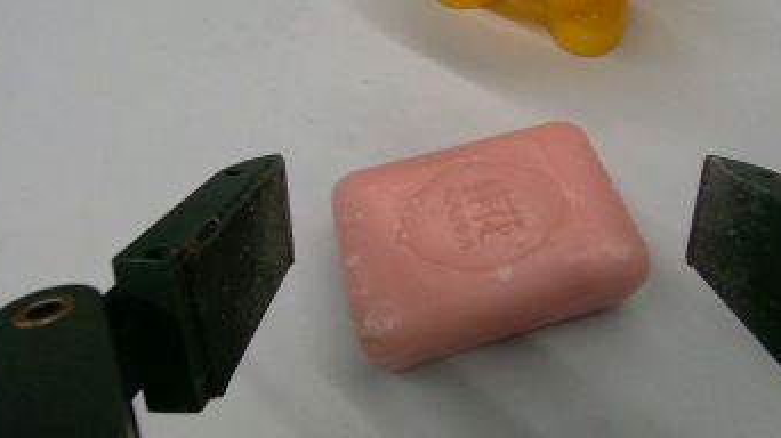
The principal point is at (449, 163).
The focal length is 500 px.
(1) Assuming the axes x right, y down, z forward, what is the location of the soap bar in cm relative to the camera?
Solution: 1.1, 2.0, 12.4
